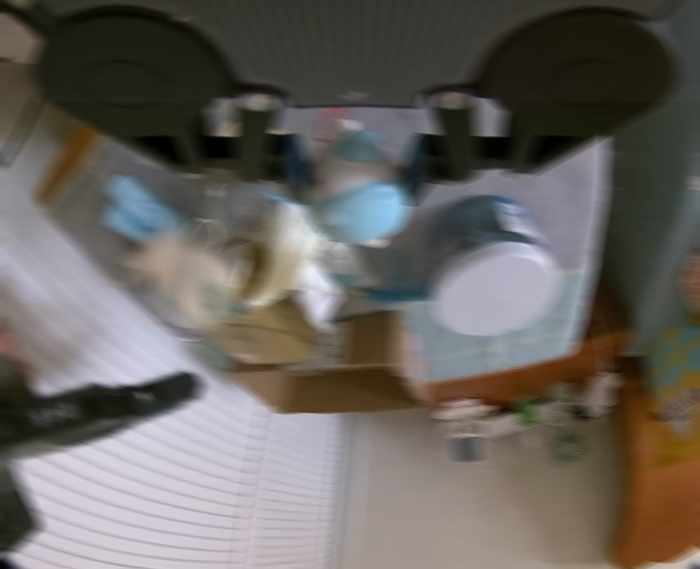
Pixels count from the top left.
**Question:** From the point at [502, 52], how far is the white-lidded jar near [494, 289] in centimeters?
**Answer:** 20.1 cm

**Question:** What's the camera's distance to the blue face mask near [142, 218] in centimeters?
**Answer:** 23.5 cm

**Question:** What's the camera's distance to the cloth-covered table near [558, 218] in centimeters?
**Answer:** 24.8 cm

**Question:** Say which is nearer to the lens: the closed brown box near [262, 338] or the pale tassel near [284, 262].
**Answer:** The pale tassel

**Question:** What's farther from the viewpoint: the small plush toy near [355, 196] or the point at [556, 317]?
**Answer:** The point at [556, 317]

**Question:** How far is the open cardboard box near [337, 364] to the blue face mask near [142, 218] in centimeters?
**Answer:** 23.8 cm

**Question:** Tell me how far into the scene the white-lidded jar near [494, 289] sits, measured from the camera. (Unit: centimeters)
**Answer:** 22.2 cm

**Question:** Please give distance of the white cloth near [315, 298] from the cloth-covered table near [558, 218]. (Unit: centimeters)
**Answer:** 22.7 cm

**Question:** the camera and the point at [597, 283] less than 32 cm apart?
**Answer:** Nope

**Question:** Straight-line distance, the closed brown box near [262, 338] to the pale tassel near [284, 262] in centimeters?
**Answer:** 10.2 cm

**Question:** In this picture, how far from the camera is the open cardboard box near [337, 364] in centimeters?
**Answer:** 34.2 cm

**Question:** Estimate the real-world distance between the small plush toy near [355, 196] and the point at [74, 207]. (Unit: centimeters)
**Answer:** 35.3 cm

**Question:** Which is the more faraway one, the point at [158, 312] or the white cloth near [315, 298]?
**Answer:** The point at [158, 312]

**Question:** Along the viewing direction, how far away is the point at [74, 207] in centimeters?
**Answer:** 26.9 cm

